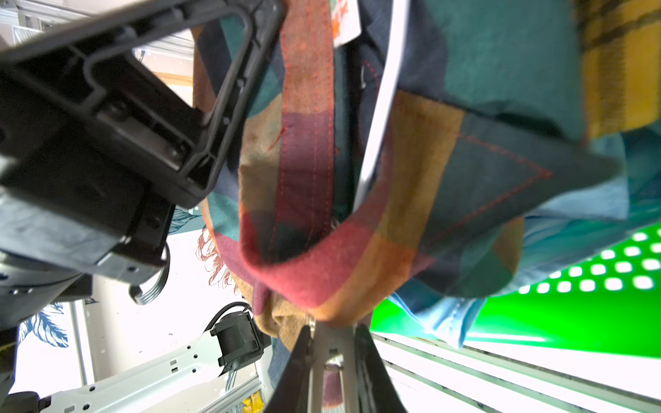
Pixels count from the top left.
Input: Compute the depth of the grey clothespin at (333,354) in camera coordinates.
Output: Roughly 7.7 cm
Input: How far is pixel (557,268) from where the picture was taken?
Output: Roughly 10.4 cm
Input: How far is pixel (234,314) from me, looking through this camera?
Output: Roughly 44.7 cm
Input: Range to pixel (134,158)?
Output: Roughly 8.8 cm
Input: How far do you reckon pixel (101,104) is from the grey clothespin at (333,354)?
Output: Roughly 10.9 cm
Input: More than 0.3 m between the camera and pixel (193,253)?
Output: Yes
